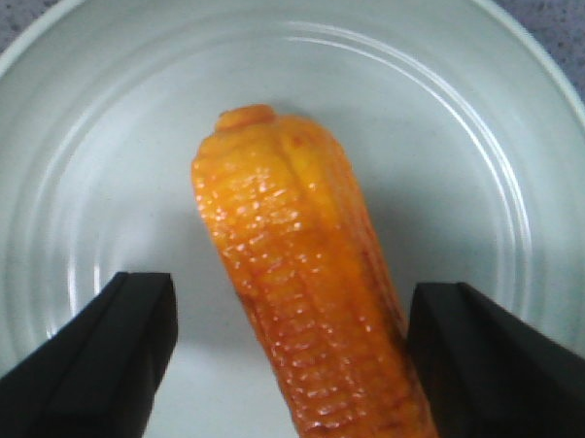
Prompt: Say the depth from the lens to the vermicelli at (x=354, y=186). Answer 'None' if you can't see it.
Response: None

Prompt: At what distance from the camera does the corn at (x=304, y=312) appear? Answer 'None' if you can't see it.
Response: 0.117 m or so.

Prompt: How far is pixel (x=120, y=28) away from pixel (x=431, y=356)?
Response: The distance is about 0.116 m.

